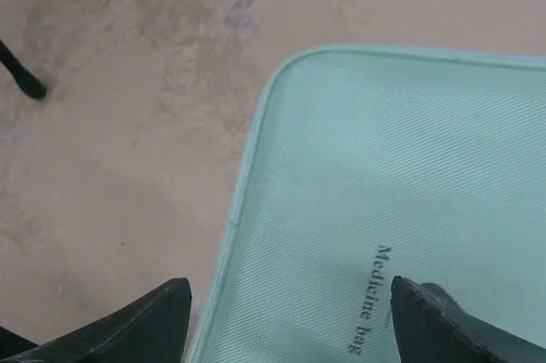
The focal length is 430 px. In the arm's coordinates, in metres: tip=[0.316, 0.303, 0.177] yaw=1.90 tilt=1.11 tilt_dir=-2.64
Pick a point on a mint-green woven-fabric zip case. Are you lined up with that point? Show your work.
Mint-green woven-fabric zip case: pixel (468, 173)
Where the gripper would land if it went straight down: (331, 297)
Gap right in the image ≈ 0.065 m
Gap up in the image ≈ 0.054 m
Image right, in the arm's axes = (cos(yaw), sin(yaw)) = (cos(1.90), sin(1.90)) = (-0.323, 0.946)
Image up, in the arm's axes = (-sin(yaw), cos(yaw)) = (-0.946, -0.323)
Move = gap right · image right + gap up · image up = 0.065 · (-0.323, 0.946) + 0.054 · (-0.946, -0.323) = (-0.072, 0.044) m
Goal = tip + move = (0.316, 0.303) + (-0.072, 0.044) = (0.244, 0.347) m
Length of the move = √((-0.072)² + 0.044²) = 0.084 m
Lined up (within 0.02 m)? 0.084 ≥ 0.02, so no
